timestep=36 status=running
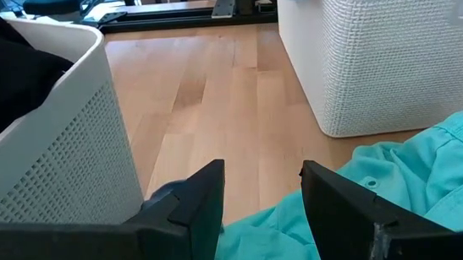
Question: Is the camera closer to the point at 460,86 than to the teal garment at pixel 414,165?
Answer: no

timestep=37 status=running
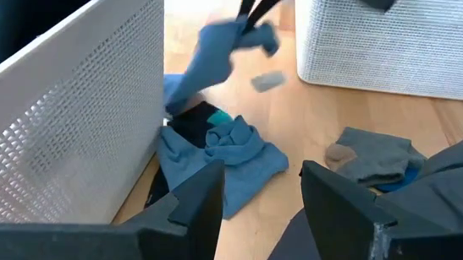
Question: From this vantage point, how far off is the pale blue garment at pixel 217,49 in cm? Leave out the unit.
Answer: 26.4

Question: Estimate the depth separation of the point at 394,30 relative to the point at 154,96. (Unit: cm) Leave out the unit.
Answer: 6.3

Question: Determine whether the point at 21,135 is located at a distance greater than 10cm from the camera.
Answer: yes

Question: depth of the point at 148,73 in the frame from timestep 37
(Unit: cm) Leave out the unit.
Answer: 23.4

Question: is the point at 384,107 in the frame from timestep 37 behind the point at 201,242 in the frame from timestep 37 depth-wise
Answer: yes

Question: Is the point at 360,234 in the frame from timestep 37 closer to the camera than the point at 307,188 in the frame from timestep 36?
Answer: yes

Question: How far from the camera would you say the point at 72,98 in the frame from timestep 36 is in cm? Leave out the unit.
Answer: 15.0

